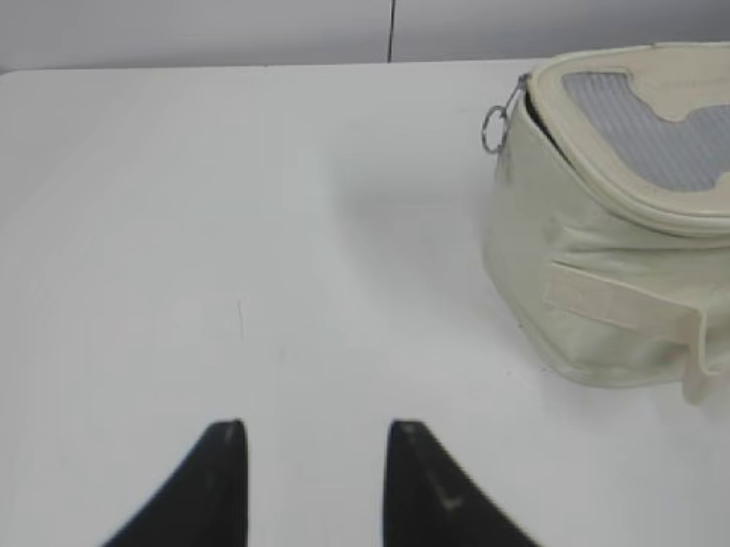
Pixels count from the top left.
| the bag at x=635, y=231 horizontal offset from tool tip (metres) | right 0.165 |
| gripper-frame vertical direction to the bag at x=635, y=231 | down |
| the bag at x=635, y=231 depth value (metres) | 0.375 |
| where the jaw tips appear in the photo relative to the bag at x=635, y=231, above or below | below |
